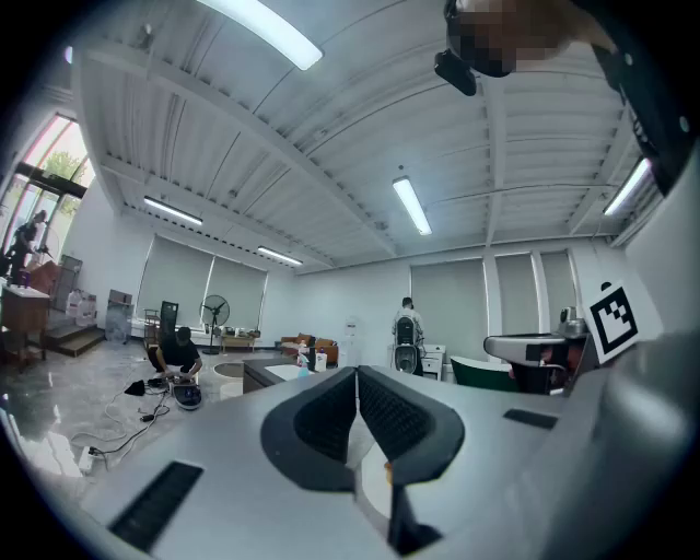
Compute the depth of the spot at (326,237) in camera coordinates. That's 3.41 metres.
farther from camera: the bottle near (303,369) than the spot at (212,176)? no
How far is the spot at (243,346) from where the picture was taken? The depth is 3.87 metres.
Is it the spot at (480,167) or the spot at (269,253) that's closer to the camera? Going with the spot at (480,167).
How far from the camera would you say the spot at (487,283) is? 2.62 metres, roughly.
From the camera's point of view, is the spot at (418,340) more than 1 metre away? yes
